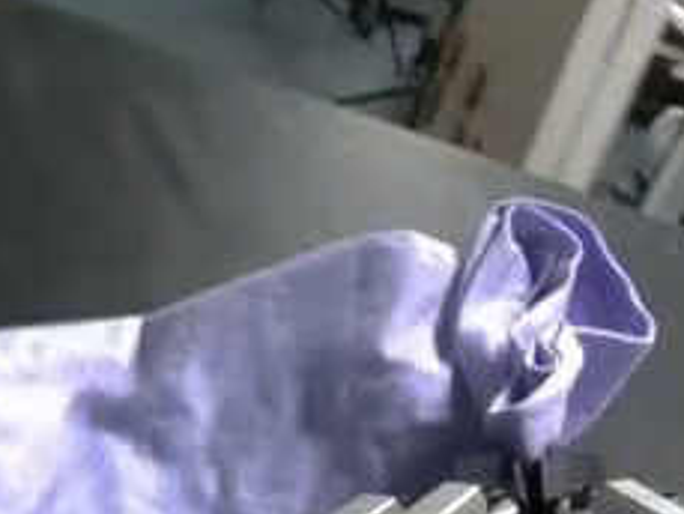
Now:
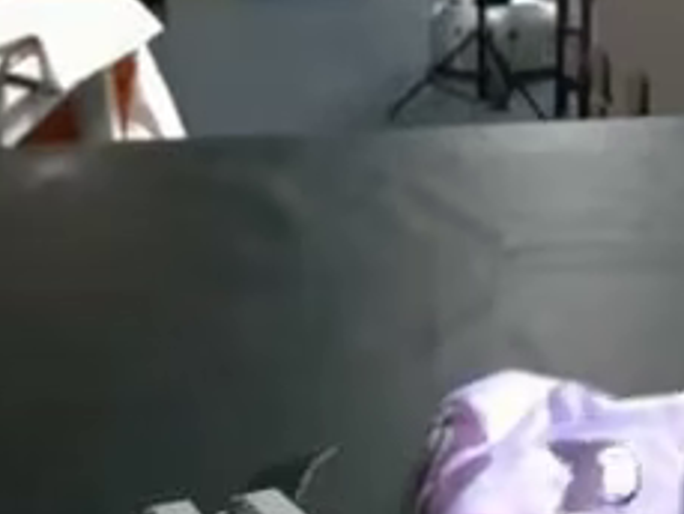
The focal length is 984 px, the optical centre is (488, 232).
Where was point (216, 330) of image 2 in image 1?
out of view
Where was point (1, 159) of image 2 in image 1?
out of view
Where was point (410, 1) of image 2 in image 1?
out of view
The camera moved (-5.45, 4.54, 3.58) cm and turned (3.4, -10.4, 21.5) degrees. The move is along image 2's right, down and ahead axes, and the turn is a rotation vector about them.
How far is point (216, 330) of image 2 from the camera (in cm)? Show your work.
Match in image 1: out of view, so can't triangulate
Estimated depth: about 37.6 cm
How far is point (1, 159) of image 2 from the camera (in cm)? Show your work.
Match in image 1: out of view, so can't triangulate
Estimated depth: about 55.9 cm
